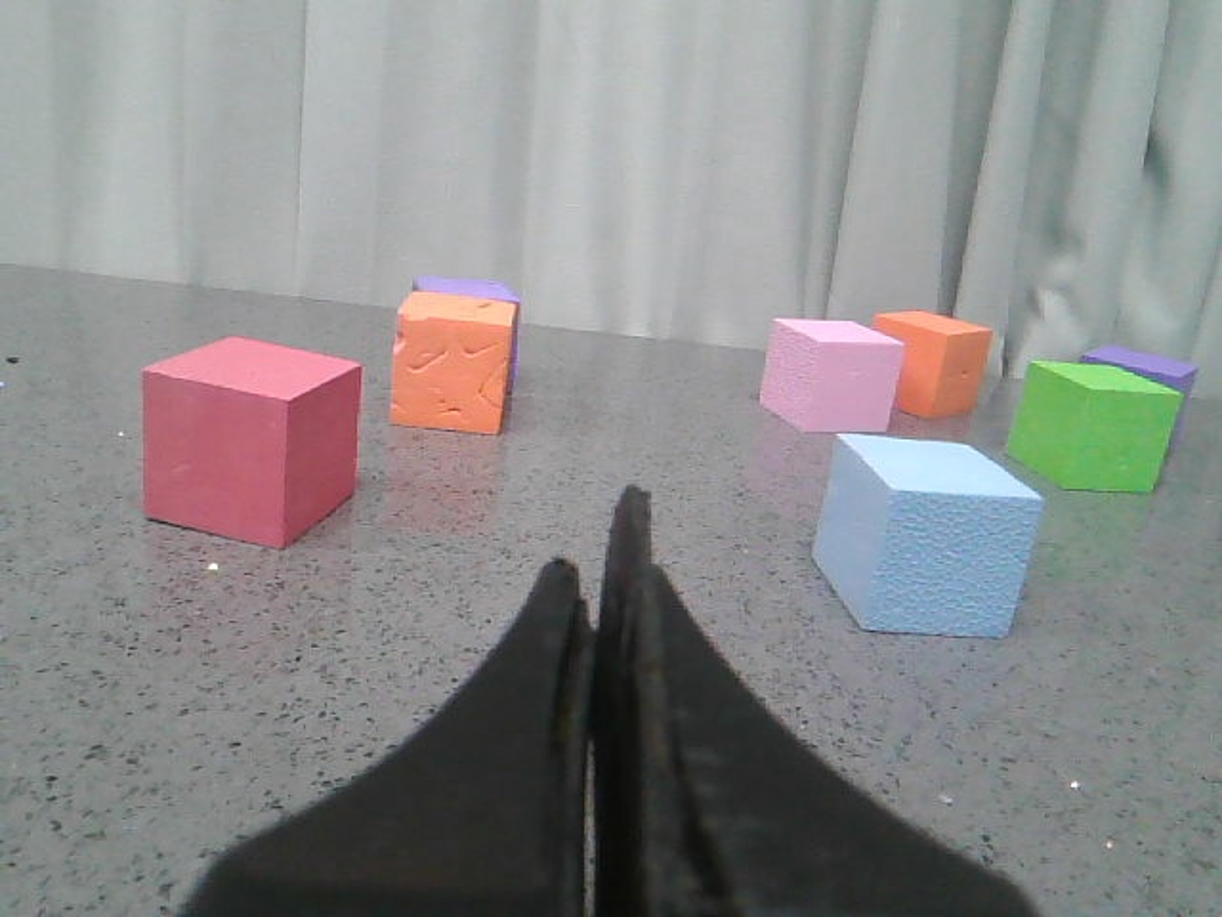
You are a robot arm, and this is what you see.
Width of the red cube please. (Unit: centimetres) Leave out the unit.
8.0
Find the distance between the red cube and the camera. (Unit: centimetres) Leave out the unit.
34.6
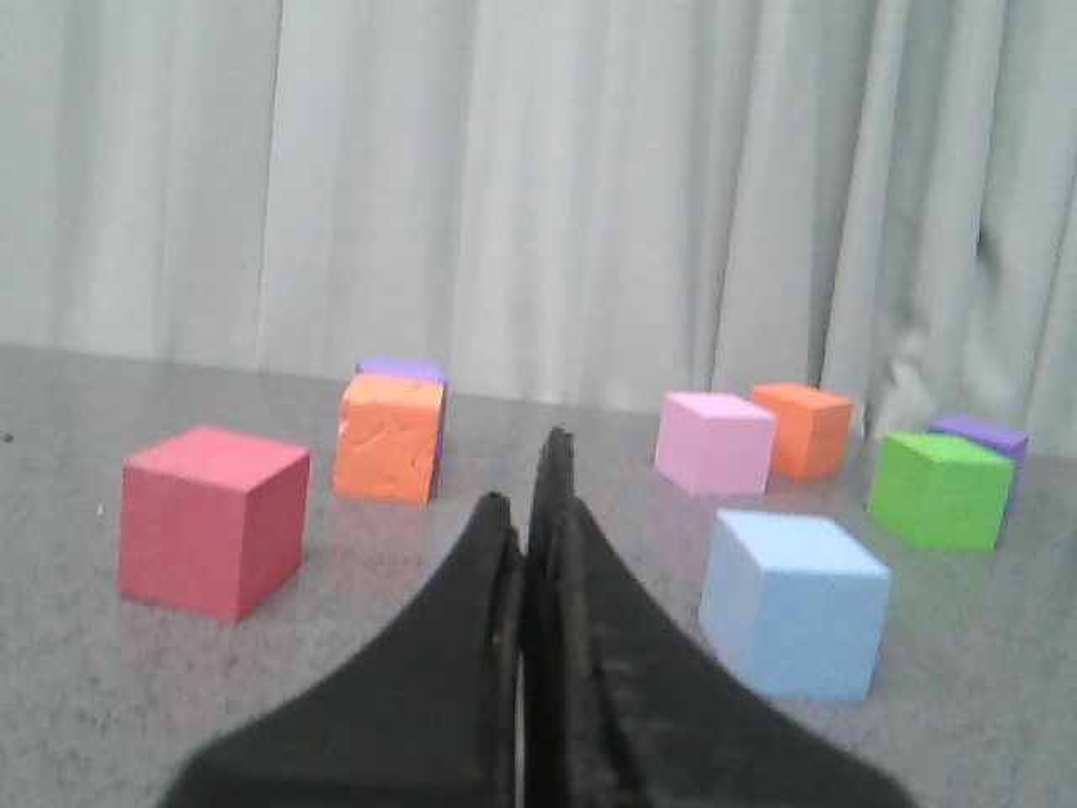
Find the distance between the red cube and the camera. (Unit: centimetres) Leave out the unit.
35.5
